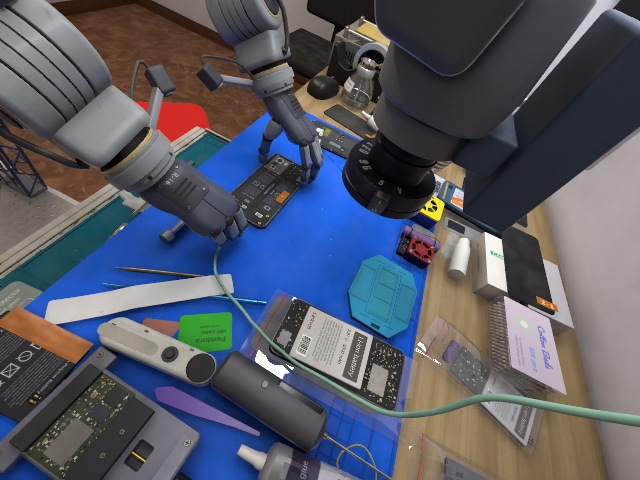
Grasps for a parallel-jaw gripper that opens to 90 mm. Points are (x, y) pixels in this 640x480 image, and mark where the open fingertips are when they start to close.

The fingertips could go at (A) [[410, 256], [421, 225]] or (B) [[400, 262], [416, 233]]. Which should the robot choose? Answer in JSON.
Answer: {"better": "B", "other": "finger_hits_object"}

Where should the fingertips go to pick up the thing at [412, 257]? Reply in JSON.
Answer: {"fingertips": [[395, 232], [439, 255]]}

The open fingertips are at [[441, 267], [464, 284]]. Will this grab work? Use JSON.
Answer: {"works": true}

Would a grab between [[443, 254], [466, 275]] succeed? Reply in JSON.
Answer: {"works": true}

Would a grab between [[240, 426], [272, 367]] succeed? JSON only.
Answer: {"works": true}

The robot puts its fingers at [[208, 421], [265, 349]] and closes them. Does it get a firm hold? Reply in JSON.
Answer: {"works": true}

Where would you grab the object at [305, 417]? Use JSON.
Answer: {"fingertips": [[249, 433], [284, 373]]}

